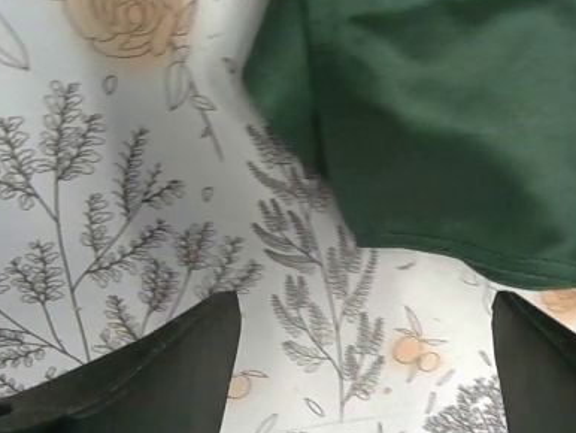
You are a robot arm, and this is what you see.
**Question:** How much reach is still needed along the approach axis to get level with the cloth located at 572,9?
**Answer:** ~0.060 meters

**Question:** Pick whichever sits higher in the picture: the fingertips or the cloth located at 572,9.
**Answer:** the cloth located at 572,9

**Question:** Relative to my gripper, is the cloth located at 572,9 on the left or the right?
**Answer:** right

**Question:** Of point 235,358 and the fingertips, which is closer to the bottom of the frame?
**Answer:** point 235,358

